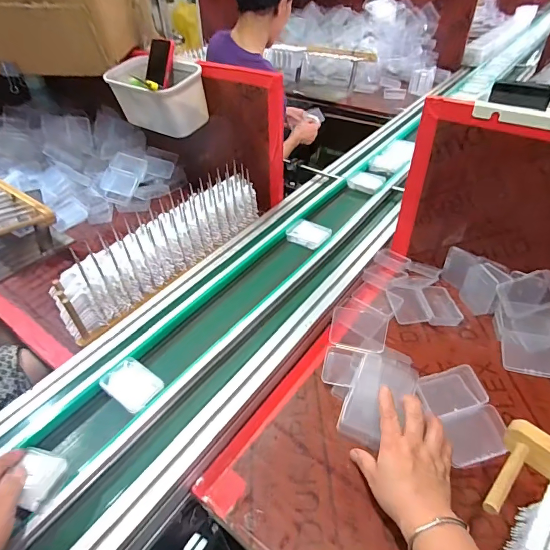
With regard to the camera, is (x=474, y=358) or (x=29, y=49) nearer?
(x=474, y=358)

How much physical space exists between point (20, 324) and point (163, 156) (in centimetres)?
56.7

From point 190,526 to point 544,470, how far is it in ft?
3.60

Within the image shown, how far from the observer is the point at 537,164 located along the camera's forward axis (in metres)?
0.57

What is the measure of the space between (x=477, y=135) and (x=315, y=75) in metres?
1.24

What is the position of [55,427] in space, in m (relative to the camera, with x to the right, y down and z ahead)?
(-0.305, 0.211, 0.506)

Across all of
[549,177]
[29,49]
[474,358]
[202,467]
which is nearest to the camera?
[202,467]

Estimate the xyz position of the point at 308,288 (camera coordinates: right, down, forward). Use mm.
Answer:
(61, 25, 698)

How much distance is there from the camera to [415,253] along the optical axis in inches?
30.96

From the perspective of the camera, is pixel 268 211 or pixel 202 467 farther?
pixel 268 211

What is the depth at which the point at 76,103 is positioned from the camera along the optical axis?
3.801ft

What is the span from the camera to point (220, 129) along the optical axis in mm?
931

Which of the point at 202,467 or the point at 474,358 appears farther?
the point at 474,358

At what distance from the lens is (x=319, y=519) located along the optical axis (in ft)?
1.48

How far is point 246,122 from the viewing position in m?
0.86

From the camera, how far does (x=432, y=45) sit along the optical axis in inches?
63.79

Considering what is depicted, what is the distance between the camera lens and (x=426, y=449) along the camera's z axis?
448mm

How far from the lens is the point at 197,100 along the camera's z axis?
855mm

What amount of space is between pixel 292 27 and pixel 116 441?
6.238 feet

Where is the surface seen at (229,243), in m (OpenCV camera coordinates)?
(-0.101, -0.068, 0.819)

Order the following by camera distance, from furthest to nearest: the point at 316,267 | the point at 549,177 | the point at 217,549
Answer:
the point at 217,549 > the point at 316,267 > the point at 549,177

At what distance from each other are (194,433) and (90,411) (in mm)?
158

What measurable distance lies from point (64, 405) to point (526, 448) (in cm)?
57.7
